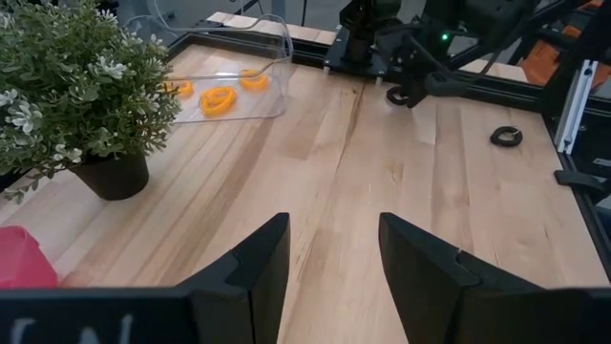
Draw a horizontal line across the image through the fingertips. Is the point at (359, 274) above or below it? below
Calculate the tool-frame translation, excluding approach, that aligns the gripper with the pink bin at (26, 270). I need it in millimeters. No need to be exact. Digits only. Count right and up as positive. [-250, -110]
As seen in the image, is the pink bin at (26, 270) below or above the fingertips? below
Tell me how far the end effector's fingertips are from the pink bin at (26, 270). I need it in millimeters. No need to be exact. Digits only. 298
